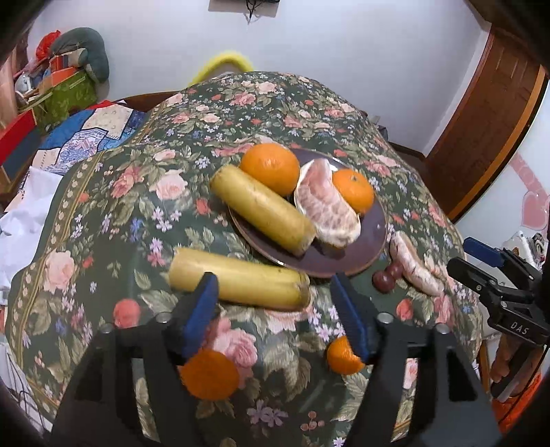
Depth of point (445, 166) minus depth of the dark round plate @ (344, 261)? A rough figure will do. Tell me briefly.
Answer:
133 cm farther.
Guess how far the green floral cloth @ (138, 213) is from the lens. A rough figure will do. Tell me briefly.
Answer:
The depth is 18 cm.
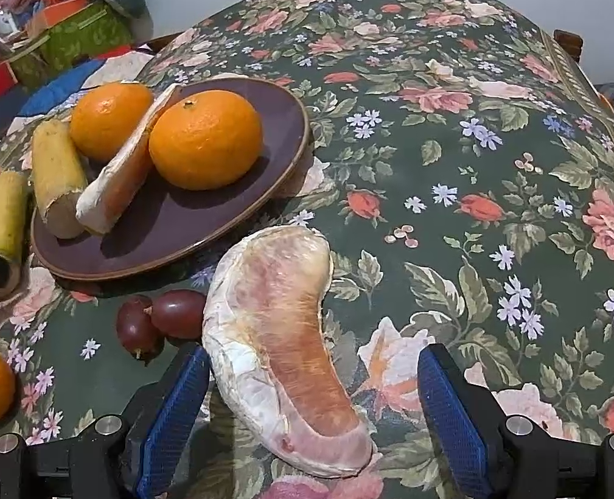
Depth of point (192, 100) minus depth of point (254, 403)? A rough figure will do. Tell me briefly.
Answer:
8 cm farther.
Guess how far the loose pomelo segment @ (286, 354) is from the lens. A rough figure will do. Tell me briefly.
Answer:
The depth is 12 cm.
